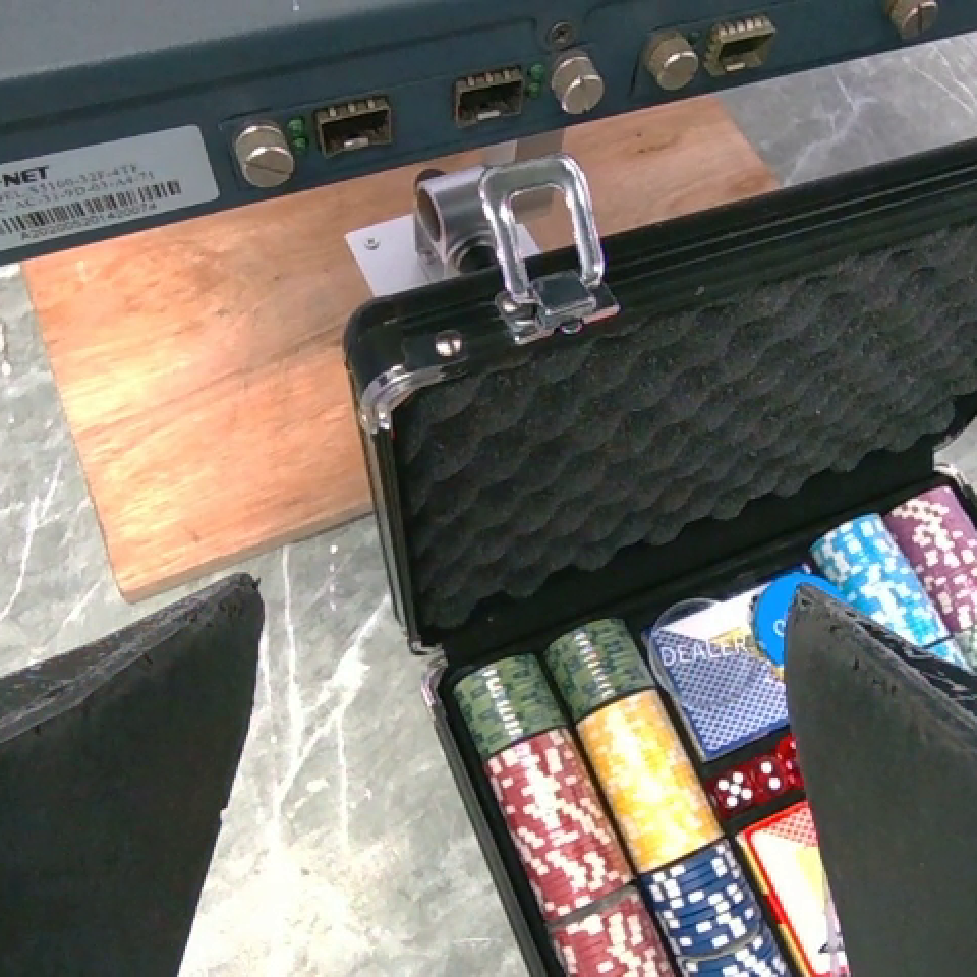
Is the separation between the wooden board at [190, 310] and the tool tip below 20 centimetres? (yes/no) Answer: no
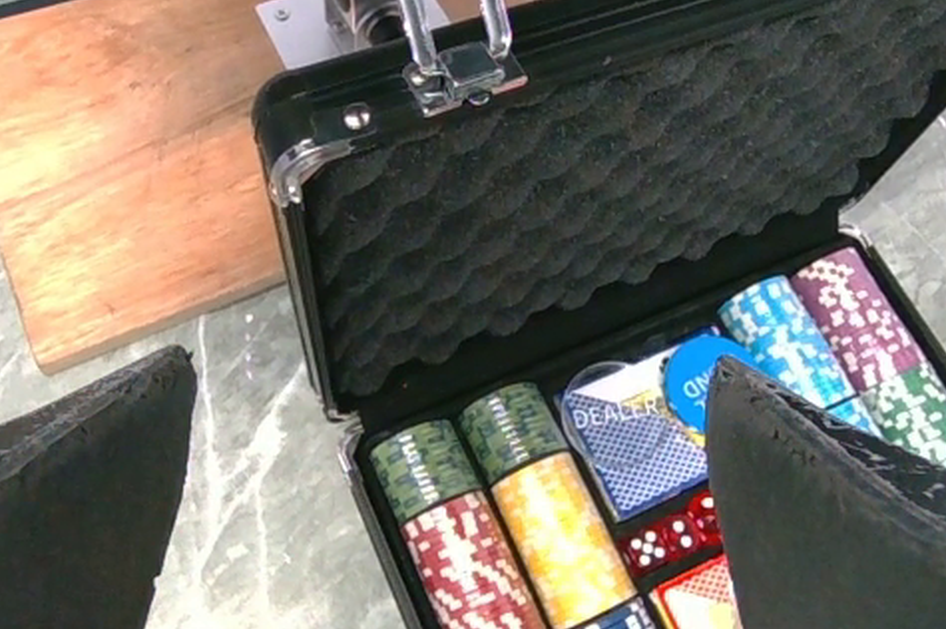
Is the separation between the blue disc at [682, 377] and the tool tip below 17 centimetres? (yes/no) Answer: no
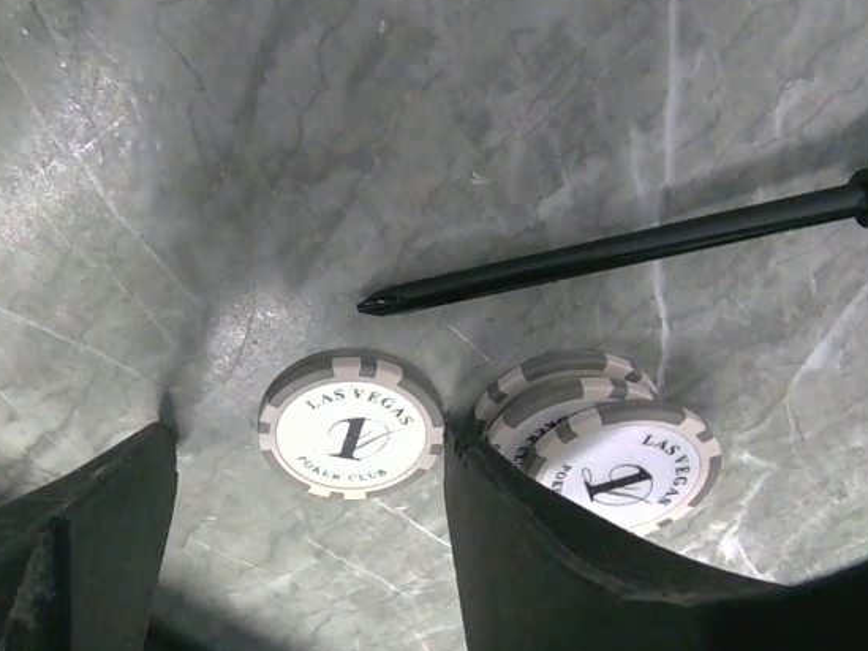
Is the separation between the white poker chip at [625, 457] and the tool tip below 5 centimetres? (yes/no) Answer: no
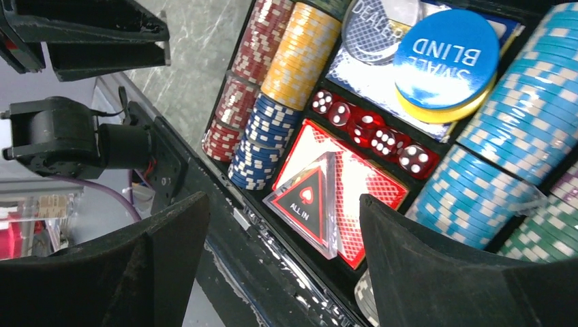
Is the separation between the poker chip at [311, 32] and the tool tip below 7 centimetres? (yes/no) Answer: no
